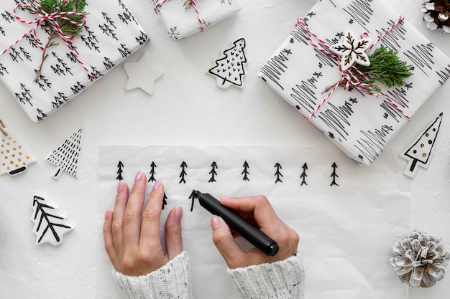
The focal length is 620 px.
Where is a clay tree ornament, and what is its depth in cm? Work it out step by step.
Location: (421, 148)
Opposite edges: (406, 175), (442, 113)
Span in the image = √((442 - 406)² + (175 - 113)²) = 72 px
Actual span ≈ 9.8 cm
Distance = focal length × actual span / span in the image = 620 × 9.8 / 72 = 84.4 cm
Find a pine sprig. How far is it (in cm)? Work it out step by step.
Location: (380, 71)
Opposite edges: (322, 92), (410, 65)
Span in the image = √((410 - 322)² + (92 - 65)²) = 92 px
Actual span ≈ 11.8 cm
Distance = focal length × actual span / span in the image = 620 × 11.8 / 92 = 79.5 cm
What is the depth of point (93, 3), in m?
0.782
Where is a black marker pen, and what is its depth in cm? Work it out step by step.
Location: (238, 224)
Opposite edges: (193, 191), (277, 252)
Span in the image = √((277 - 193)² + (252 - 191)²) = 104 px
Actual span ≈ 13.0 cm
Distance = focal length × actual span / span in the image = 620 × 13.0 / 104 = 77.5 cm
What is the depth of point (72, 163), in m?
0.827
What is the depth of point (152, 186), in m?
0.830
